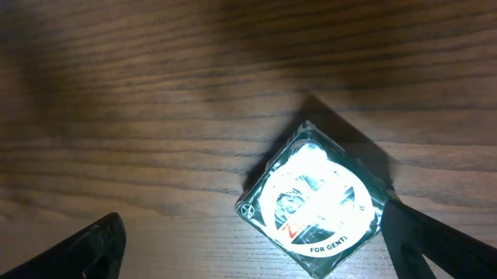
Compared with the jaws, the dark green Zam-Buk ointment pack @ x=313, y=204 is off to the right.
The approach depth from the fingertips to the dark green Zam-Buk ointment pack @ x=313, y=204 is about 3 centimetres.
